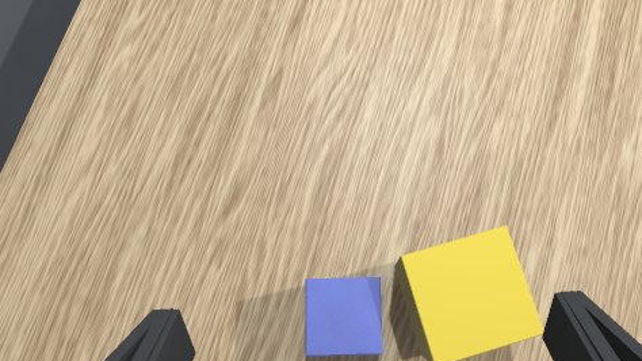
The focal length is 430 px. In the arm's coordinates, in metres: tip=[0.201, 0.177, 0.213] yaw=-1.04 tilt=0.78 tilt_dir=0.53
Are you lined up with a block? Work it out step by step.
Block: at (343, 317)
Where the gripper would land if it went straight down: (369, 314)
Offset right in the picture: about -0.013 m
Offset up in the picture: about 0.000 m
Picture right, in the arm's axes = (cos(yaw), sin(yaw)) = (cos(-1.04), sin(-1.04)) = (0.506, -0.862)
Picture up, in the arm's axes = (-sin(yaw), cos(yaw)) = (0.862, 0.506)
Move = offset right * picture right + offset up * picture up = -0.013 * (0.506, -0.862) + 0.000 * (0.862, 0.506) = (-0.007, 0.011) m
New position = tip + move = (0.201, 0.177) + (-0.007, 0.011) = (0.194, 0.188) m
Distance to move = sqrt((-0.007)^2 + 0.011^2) = 0.013 m
Lined up (within 0.02 m)? 0.013 < 0.02, so yes
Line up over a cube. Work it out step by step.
Cube: at (467, 296)
Where the gripper would land if it went straight down: (369, 314)
Offset right in the picture: about 0.045 m
Offset up in the picture: about 0.006 m
Picture right, in the arm's axes = (cos(yaw), sin(yaw)) = (cos(-1.04), sin(-1.04)) = (0.506, -0.862)
Picture up, in the arm's axes = (-sin(yaw), cos(yaw)) = (0.862, 0.506)
Move = offset right * picture right + offset up * picture up = 0.045 * (0.506, -0.862) + 0.006 * (0.862, 0.506) = (0.028, -0.036) m
New position = tip + move = (0.201, 0.177) + (0.028, -0.036) = (0.229, 0.141) m
Distance to move = sqrt(0.028^2 + (-0.036)^2) = 0.046 m
Lined up before moving (within 0.02 m)? 0.046 >= 0.02, so no
